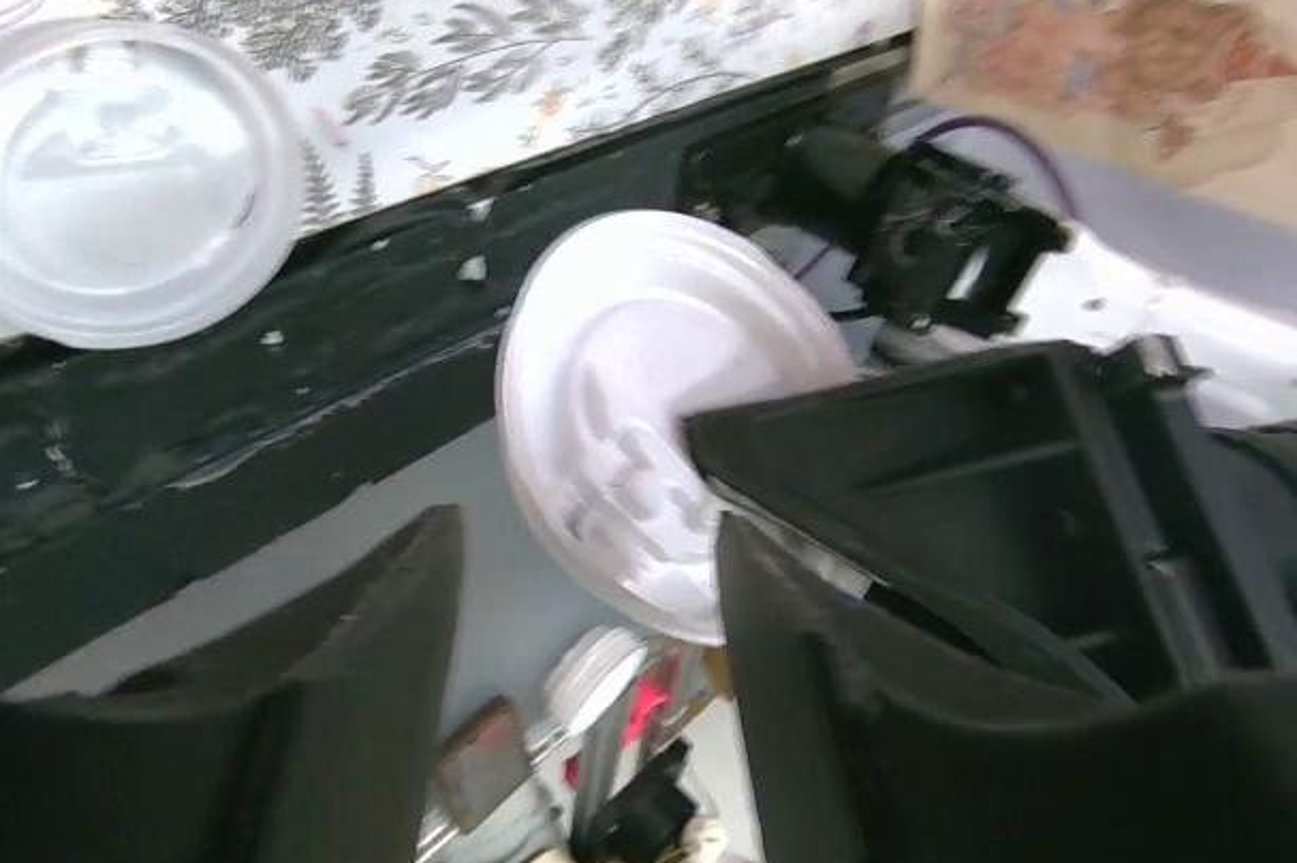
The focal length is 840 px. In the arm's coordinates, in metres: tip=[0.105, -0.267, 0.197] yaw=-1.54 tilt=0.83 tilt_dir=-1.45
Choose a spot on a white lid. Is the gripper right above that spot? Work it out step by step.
White lid: at (652, 319)
Where the gripper would land: (517, 471)
Error right in the picture ≈ 0.049 m
Error up in the picture ≈ 0.002 m
Picture right, in the arm's axes = (cos(yaw), sin(yaw)) = (cos(-1.54), sin(-1.54)) = (0.031, -1.000)
Picture up, in the arm's axes = (-sin(yaw), cos(yaw)) = (1.000, 0.031)
Move = error right * picture right + error up * picture up = 0.049 * (0.031, -1.000) + 0.002 * (1.000, 0.031) = (0.004, -0.049) m
Goal = tip + move = (0.105, -0.267) + (0.004, -0.049) = (0.109, -0.316) m
Distance to move = sqrt(0.004^2 + (-0.049)^2) = 0.049 m
Lined up (within 0.02 m)? 0.049 >= 0.02, so no
